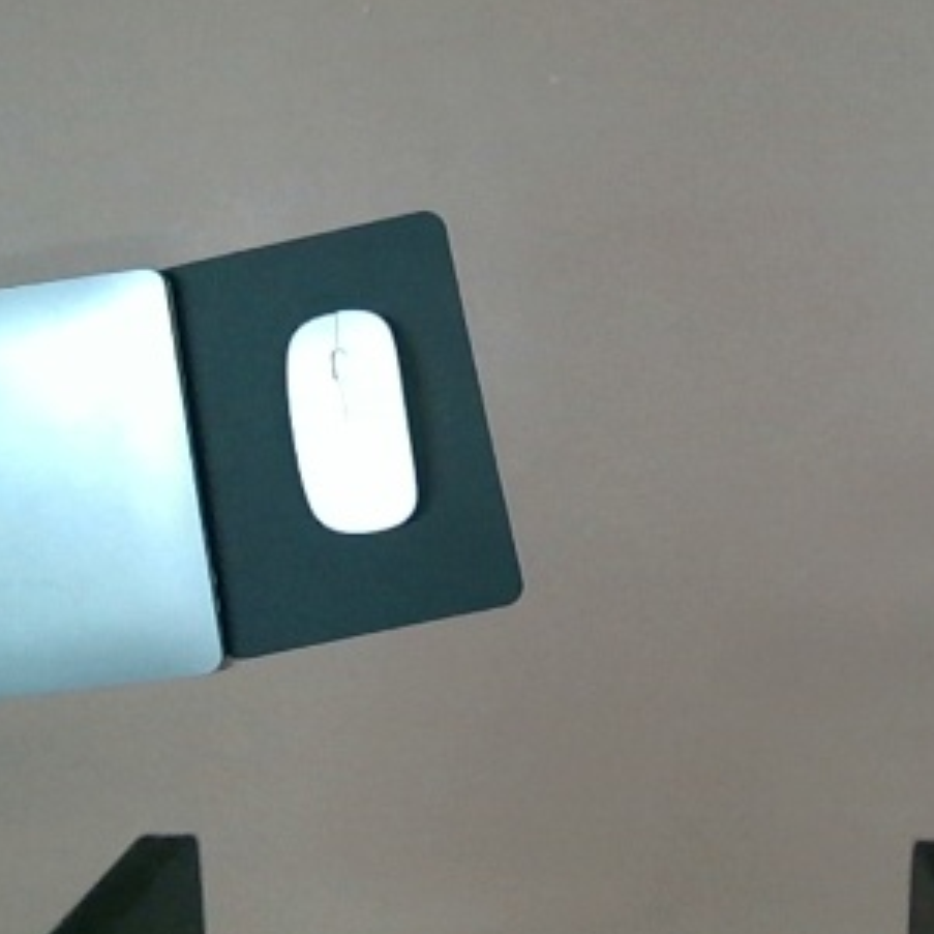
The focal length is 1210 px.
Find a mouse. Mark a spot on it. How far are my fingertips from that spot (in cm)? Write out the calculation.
Where the fingertips would meet: at (554, 902), depth ~ 16.4 cm
Mouse: at (342, 364), depth ~ 61.5 cm
Ahead = object depth - fingertip depth = 61.5 - 16.4 = 45.1 cm
Right of the fingertips ~ -13.7 cm
Down from the fingertips ~ -10.5 cm
Distance = sqrt(ahead**2 + right**2 + down**2) = sqrt(45.1**2 + (-13.7)**2 + (-10.5)**2) = 48.3 cm
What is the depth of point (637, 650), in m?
0.631
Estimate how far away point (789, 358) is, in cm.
62.1
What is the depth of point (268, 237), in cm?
62.2
